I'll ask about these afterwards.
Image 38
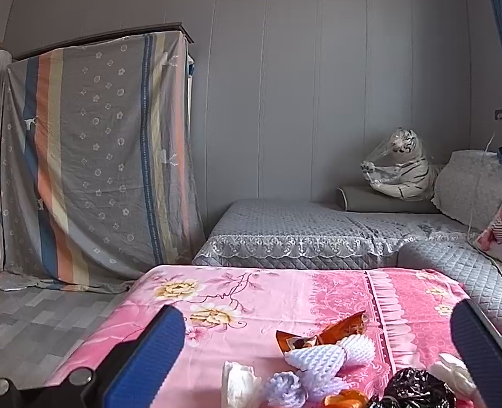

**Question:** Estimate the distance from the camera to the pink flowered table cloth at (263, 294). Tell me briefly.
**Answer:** About 68 centimetres.

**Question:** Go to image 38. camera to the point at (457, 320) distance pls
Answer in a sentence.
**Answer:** That's 9 centimetres.

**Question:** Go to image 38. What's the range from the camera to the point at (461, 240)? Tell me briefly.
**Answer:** 144 centimetres from the camera.

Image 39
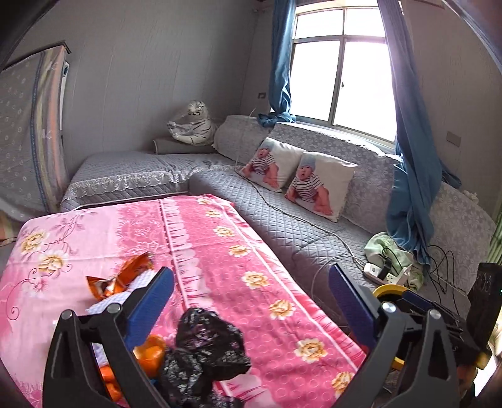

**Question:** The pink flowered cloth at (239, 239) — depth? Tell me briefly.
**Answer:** Close to 47 centimetres.

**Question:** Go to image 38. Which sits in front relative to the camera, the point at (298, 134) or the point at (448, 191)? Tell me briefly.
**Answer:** Should be the point at (448, 191).

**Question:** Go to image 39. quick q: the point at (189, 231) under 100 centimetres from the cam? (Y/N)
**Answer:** Y.

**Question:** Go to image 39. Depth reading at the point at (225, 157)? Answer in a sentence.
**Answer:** I'd estimate 203 centimetres.

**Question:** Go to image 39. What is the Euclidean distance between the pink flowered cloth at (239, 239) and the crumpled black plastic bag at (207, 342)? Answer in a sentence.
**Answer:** The distance is about 30 centimetres.

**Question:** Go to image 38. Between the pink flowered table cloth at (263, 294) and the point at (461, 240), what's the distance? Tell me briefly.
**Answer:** Just about 129 centimetres.

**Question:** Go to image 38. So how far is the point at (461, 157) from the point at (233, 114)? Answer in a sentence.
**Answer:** They're about 171 centimetres apart.

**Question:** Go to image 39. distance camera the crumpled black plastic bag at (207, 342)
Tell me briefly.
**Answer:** Estimated at 19 centimetres.

